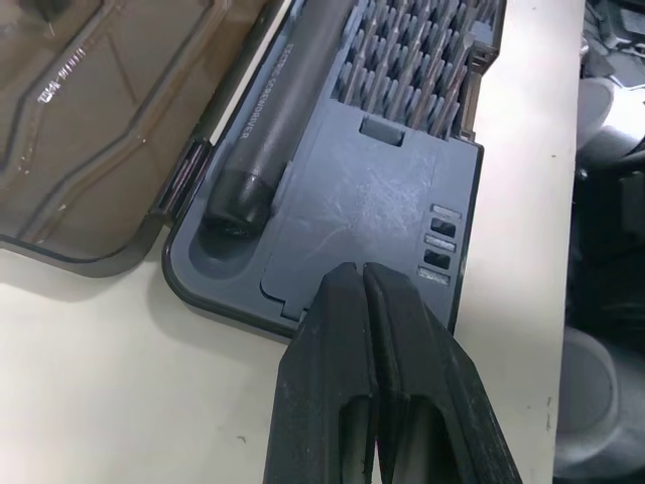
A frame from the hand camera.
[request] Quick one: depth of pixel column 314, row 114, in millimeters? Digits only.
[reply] 123
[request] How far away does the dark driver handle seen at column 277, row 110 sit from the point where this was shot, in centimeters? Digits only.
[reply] 11.6
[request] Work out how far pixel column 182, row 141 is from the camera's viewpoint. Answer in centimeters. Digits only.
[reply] 12.6
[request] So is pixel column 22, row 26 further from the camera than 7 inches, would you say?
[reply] no
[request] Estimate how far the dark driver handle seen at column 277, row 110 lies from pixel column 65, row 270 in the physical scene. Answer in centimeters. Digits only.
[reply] 7.4
